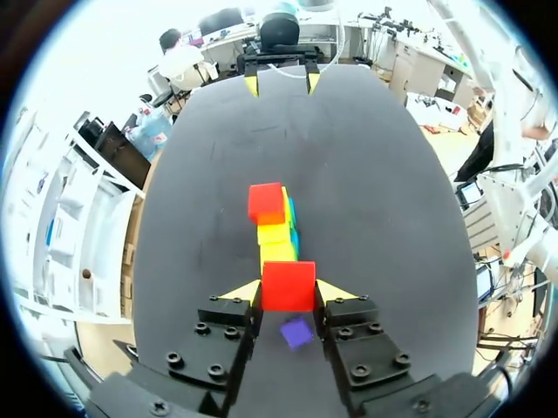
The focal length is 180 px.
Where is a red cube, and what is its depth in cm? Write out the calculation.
Location: (288, 284)
Opposite edges: (261, 286), (315, 286)
Apparent span = 315 − 261 = 54 px
Real span ≈ 3.1 cm
Depth = focal length × real span / apparent span = 180 × 3.1 / 54 = 10.3 cm
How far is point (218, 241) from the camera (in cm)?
27.9
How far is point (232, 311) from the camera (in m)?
0.072
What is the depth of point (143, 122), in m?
1.274
